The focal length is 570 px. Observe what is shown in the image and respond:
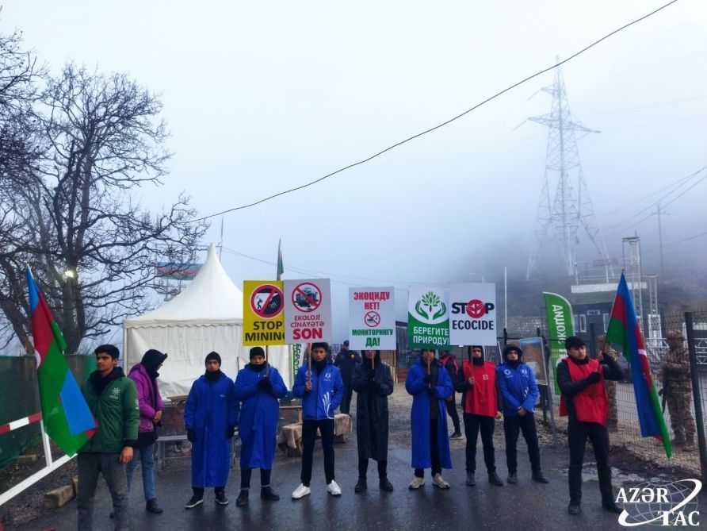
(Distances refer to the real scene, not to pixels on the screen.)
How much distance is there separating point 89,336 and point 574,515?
49.7 ft

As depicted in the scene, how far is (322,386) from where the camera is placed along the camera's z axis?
7113 millimetres

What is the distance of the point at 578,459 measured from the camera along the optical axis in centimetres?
615

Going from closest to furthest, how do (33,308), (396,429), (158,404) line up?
(33,308), (158,404), (396,429)

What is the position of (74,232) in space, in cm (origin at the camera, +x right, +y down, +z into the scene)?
(-778, -93, 1595)

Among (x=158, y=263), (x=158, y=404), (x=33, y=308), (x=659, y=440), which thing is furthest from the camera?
(x=158, y=263)

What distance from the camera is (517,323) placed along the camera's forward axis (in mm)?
46656

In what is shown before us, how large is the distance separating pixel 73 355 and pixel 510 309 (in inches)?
2283

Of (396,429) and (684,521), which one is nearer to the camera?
(684,521)

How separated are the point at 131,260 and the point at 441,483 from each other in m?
11.6

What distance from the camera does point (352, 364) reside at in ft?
45.8

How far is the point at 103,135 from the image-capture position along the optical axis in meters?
16.8

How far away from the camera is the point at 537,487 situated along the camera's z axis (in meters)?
7.15

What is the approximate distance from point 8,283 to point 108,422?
958cm

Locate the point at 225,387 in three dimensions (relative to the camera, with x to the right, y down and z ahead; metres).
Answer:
(-1.57, 1.50, 7.04)

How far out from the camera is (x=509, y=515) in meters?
6.07

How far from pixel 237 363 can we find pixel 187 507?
23.1ft

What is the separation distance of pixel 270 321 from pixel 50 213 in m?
11.4

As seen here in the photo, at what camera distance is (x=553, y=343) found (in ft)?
33.5

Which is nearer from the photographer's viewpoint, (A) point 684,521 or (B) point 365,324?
(A) point 684,521

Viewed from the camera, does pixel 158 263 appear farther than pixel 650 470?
Yes

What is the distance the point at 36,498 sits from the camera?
7.63m

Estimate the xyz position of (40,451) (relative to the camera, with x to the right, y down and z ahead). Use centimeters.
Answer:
(-573, 340, 1048)
